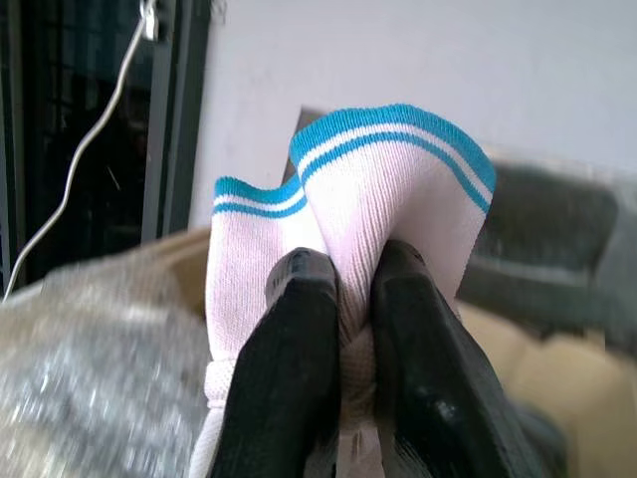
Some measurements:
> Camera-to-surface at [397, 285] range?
Approximately 7.0 cm
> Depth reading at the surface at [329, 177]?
Approximately 8.5 cm
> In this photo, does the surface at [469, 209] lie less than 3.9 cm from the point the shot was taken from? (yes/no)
No
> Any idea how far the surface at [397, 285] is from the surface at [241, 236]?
Approximately 5.6 cm
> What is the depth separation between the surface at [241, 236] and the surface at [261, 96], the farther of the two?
Approximately 66.7 cm
